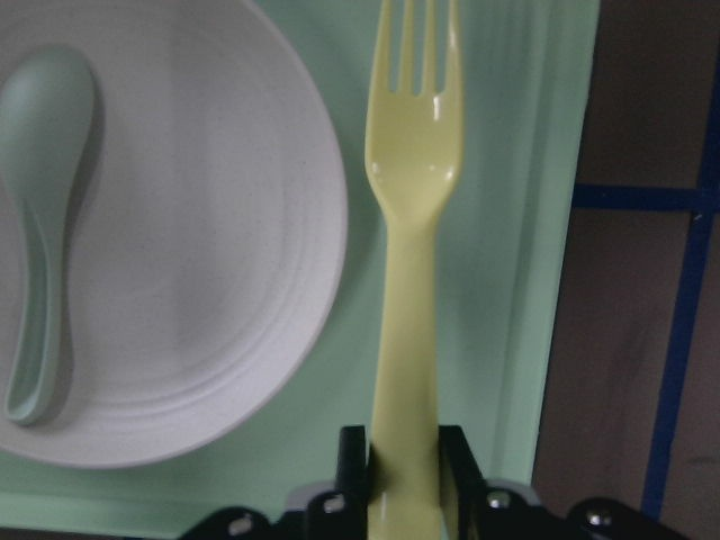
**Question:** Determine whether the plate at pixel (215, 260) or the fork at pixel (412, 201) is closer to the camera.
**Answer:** fork

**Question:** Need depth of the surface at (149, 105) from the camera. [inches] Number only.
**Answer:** 8.2

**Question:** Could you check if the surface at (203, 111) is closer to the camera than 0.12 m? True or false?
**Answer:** False

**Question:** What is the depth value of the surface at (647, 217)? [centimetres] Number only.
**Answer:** 22.3

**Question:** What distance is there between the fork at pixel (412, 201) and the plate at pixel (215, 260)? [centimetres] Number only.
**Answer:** 9.8

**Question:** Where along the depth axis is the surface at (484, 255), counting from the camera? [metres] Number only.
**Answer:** 0.223

